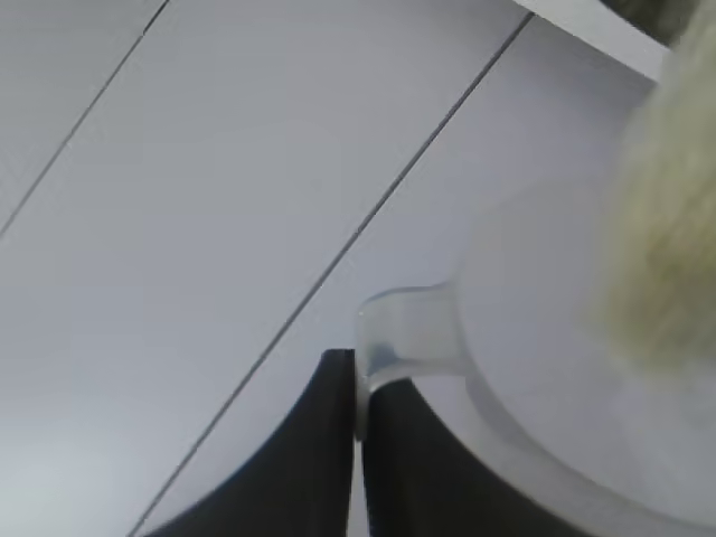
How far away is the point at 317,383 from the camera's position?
0.10 metres

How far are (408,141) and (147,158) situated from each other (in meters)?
0.30

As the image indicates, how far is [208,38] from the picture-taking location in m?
0.66

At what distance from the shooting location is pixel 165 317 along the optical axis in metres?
0.61

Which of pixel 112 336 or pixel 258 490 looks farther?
pixel 112 336

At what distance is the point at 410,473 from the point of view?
0.244 ft

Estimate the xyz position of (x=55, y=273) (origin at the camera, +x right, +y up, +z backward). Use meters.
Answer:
(-0.347, -0.022, -0.652)

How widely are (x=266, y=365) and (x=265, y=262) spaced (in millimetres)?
105

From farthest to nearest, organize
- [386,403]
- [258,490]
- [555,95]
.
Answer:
[555,95], [386,403], [258,490]

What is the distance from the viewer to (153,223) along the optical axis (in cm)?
63.5

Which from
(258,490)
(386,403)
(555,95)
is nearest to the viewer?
(258,490)

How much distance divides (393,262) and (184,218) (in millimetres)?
237

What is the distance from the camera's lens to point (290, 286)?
0.59 m

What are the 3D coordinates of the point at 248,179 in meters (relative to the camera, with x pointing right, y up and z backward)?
(-0.124, 0.080, -0.619)

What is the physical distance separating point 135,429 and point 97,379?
69 millimetres

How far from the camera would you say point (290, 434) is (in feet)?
0.28

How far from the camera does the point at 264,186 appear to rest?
61.3 centimetres

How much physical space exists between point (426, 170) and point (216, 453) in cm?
35.3

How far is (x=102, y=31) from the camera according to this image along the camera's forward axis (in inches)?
27.06

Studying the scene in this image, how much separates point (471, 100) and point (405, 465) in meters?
0.54

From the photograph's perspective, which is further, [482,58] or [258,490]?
[482,58]

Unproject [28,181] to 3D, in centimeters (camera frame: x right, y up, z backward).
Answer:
(-39.2, 8.4, -67.9)
